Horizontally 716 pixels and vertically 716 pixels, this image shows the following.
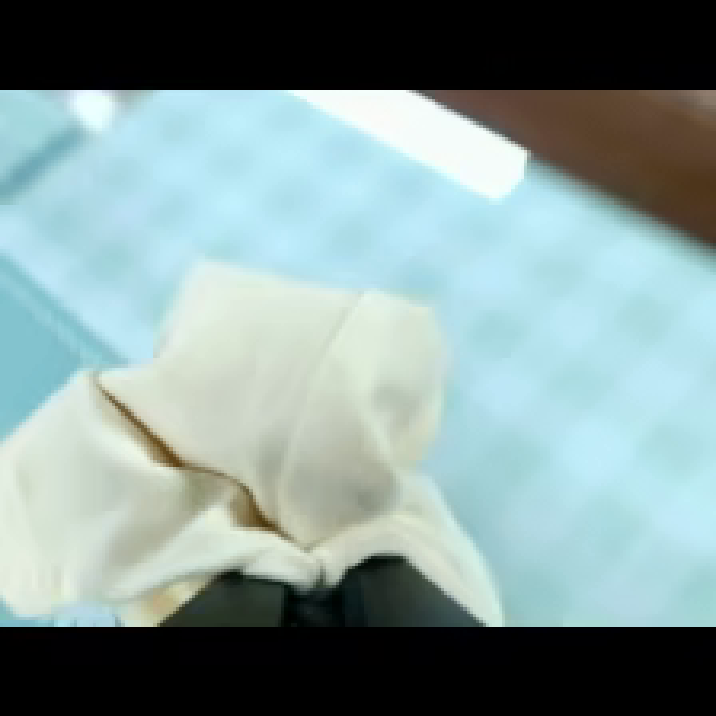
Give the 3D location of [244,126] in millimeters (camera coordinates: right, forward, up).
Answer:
(-62, 683, 254)

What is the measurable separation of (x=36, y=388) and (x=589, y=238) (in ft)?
1.552

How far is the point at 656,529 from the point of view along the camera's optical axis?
0.486 meters

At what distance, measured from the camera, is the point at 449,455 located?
53.4 centimetres

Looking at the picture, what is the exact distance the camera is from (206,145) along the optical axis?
68.5 cm

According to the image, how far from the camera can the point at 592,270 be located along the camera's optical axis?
0.570 m

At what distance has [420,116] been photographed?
64.7cm

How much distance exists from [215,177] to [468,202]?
0.752ft

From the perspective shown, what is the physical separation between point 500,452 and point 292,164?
0.320m

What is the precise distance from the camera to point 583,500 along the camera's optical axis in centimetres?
50.3

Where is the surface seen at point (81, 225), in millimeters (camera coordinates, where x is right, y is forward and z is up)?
(-213, 683, 161)

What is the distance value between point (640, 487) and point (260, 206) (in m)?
0.386

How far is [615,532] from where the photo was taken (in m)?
0.490

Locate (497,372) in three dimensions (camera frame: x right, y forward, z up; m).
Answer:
(0.140, 0.552, 0.019)

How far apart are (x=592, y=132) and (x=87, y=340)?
18.12 inches

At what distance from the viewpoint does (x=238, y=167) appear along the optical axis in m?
0.669

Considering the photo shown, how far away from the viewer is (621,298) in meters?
0.557

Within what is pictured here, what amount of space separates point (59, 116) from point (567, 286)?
0.519 m
